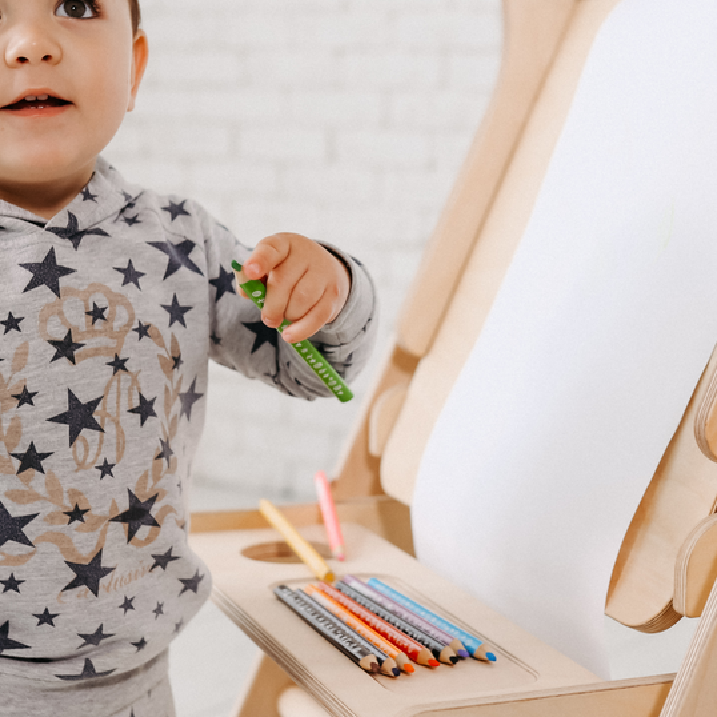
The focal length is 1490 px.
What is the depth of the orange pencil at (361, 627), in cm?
97.3
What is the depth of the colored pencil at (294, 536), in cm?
115.3
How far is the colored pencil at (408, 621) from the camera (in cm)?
98.0
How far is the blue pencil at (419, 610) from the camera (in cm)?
97.0
